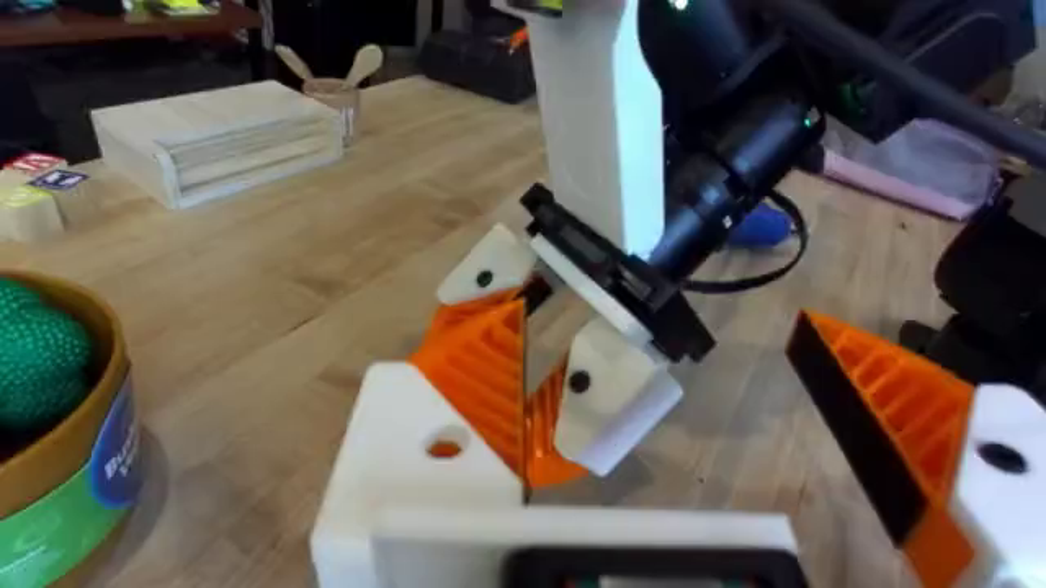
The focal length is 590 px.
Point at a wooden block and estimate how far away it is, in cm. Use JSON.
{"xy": [30, 219], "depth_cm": 45.5}
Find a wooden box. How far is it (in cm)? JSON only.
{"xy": [205, 144], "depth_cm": 53.7}
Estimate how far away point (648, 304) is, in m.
0.251
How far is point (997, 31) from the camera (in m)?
0.242
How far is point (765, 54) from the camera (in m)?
0.256
